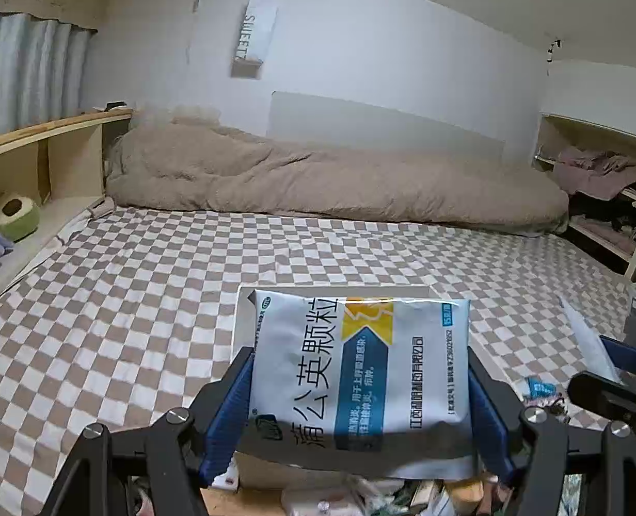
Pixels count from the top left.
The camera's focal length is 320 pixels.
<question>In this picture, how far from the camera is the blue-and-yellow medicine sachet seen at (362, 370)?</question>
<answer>96 mm</answer>
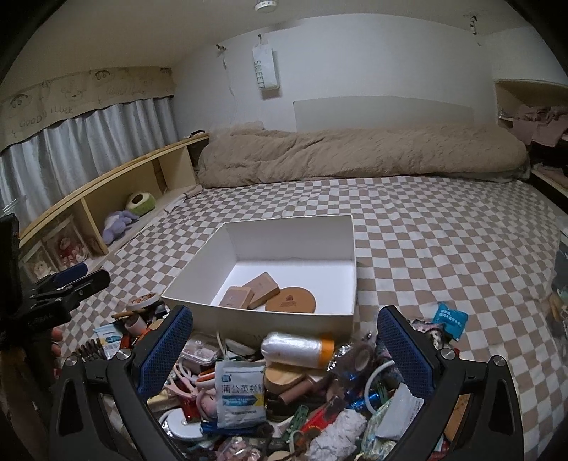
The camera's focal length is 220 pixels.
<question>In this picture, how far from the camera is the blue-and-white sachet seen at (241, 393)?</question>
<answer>215 mm</answer>
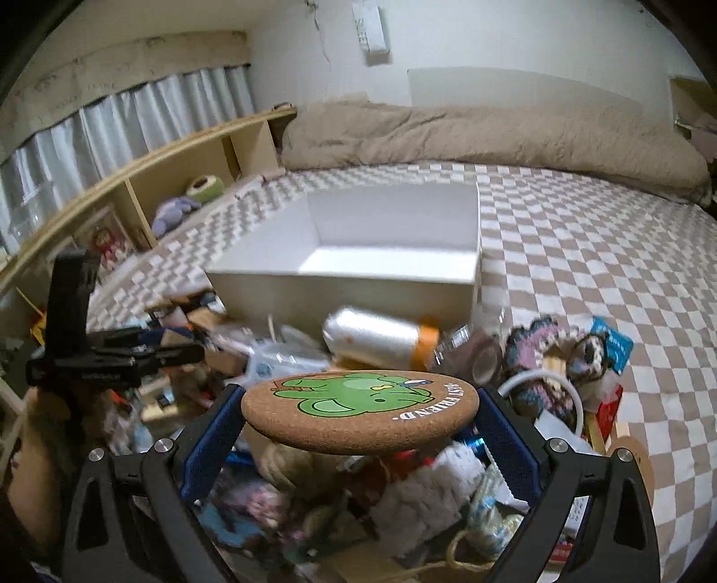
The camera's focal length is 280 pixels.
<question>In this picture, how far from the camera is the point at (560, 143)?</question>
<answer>601 mm</answer>
